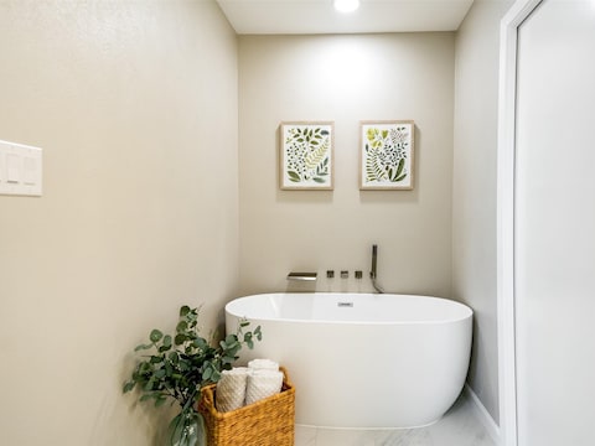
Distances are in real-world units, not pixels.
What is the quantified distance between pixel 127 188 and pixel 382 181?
184 centimetres

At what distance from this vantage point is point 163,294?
169 centimetres

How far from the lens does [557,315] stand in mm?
1375

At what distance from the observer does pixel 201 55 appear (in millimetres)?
2145

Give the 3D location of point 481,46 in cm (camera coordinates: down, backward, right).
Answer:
(-108, -204, 113)

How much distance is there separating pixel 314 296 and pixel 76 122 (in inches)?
77.6

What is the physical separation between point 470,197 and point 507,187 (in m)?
0.50

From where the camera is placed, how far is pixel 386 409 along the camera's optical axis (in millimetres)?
1907

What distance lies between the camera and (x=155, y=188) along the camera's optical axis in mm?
1644

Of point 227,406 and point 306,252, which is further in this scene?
point 306,252

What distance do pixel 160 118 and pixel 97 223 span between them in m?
0.64

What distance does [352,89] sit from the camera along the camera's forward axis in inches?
108

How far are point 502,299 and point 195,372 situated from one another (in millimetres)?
1517

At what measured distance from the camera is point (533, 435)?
1.59 metres

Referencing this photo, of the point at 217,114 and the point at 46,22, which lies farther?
the point at 217,114

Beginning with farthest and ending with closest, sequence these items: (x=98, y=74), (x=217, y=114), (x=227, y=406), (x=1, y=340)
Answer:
(x=217, y=114) → (x=227, y=406) → (x=98, y=74) → (x=1, y=340)

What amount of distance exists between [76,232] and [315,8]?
2080 millimetres

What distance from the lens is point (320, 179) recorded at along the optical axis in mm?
2775

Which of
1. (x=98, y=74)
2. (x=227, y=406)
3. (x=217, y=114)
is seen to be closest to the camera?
(x=98, y=74)

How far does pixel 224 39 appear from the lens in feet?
8.38

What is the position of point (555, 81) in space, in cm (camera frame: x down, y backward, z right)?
(-60, -138, 109)

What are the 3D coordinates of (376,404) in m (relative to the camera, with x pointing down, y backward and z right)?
(1.00, -1.90, 0.44)

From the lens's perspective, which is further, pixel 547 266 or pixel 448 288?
pixel 448 288
